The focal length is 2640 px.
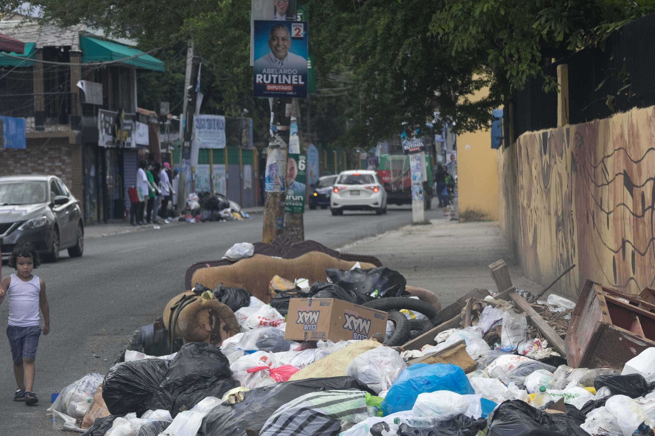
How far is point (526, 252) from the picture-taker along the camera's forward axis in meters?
40.3

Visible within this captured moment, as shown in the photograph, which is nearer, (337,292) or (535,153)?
(337,292)

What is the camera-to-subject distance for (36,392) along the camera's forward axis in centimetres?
2094

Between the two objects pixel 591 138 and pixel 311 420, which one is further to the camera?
pixel 591 138

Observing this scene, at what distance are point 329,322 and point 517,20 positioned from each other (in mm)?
9308

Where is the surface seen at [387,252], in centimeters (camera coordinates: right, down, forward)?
(117, 68, 5124)

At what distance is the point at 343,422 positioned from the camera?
49.6 ft

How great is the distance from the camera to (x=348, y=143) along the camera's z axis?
44.7 meters

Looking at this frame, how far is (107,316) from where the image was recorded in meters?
31.9

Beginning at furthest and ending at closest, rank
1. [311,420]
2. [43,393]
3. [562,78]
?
[562,78], [43,393], [311,420]

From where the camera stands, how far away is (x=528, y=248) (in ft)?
130

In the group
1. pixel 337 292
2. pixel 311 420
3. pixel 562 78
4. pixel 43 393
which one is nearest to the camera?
pixel 311 420

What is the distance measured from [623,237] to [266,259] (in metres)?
5.05

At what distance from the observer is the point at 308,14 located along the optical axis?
40574 millimetres

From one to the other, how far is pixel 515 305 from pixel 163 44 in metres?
28.5

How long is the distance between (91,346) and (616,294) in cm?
844

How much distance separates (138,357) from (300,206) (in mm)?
14107

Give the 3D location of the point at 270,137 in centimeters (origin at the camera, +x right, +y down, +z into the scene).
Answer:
(-75, -107, 3501)

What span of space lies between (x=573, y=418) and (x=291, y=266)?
14334 millimetres

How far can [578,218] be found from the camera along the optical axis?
30.1m

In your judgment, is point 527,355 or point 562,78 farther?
point 562,78

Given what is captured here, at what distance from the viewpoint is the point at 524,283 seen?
3649 centimetres

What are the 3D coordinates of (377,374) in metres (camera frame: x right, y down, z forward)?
(0.33, 1.04, 17.47)
